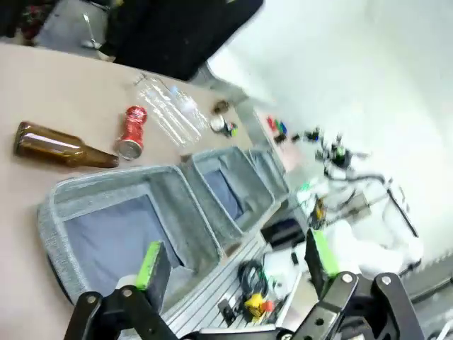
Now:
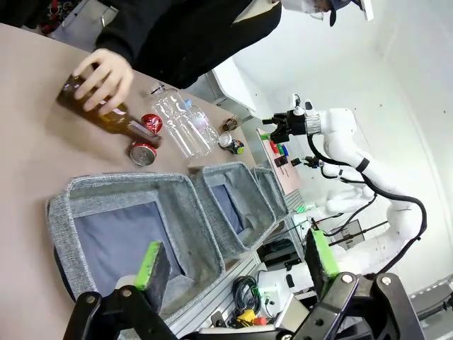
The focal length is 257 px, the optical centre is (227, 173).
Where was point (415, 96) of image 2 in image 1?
[410, 64]
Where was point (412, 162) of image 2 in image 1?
[412, 131]
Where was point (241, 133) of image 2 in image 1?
[234, 115]
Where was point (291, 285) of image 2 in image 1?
[299, 263]
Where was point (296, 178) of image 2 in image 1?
[297, 155]
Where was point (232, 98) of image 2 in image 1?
[223, 80]
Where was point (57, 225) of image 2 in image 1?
[46, 231]
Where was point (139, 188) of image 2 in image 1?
[128, 183]
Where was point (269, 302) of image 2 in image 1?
[276, 285]
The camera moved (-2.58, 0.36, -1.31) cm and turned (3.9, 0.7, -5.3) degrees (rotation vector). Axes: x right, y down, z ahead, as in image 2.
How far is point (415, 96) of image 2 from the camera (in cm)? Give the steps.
In image 1: (410, 64)
Lens distortion: too large to triangulate
Depth ≈ 242.1 cm
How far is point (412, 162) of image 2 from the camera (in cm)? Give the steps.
In image 1: (412, 131)
Lens distortion: too large to triangulate
Depth ≈ 270.5 cm
